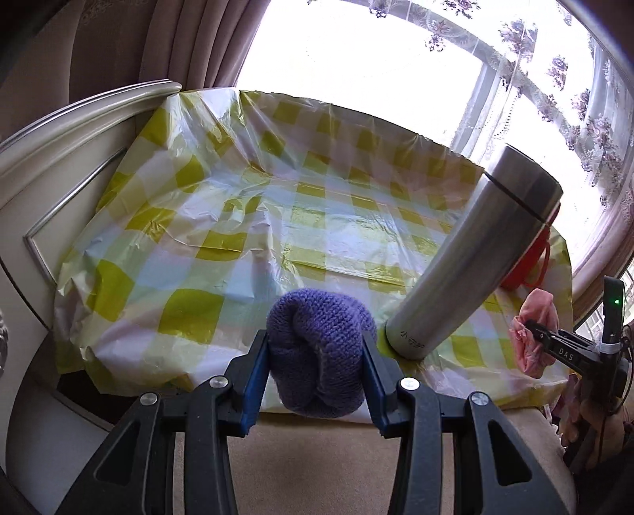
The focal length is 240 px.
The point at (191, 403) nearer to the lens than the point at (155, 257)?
yes
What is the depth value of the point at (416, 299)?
about 20.8 cm
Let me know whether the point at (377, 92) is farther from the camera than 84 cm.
no
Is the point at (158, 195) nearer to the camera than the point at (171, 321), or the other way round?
the point at (171, 321)
